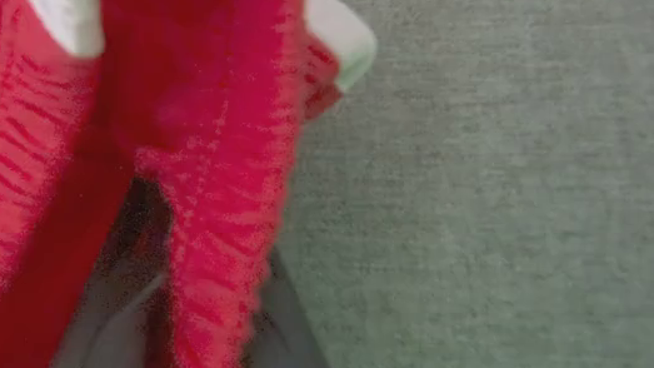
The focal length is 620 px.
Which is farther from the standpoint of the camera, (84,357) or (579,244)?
(579,244)

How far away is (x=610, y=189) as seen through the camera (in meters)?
0.113

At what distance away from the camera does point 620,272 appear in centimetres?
10.9

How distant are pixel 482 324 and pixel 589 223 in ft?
0.080

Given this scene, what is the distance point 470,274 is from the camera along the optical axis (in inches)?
4.26

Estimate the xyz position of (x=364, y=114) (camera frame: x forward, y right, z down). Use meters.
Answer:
(0.117, 0.006, -0.013)

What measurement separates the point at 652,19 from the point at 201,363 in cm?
10.6

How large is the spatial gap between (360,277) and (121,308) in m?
0.047

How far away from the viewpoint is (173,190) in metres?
0.076

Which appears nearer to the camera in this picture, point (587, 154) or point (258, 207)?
point (258, 207)

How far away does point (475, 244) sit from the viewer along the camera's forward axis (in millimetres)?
110

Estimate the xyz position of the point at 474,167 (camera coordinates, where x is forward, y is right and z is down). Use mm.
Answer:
(114, 24, -3)

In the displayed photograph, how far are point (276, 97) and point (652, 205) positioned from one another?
0.072m

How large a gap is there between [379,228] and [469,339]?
21 millimetres

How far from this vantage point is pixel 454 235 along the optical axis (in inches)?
4.34

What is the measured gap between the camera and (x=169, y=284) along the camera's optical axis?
0.238 feet

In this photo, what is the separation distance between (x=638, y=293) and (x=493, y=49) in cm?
4.7

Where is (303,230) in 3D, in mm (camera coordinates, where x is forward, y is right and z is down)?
(110, -5, 8)

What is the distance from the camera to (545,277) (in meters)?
0.109

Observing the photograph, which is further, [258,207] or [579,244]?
[579,244]

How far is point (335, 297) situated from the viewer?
0.107 meters
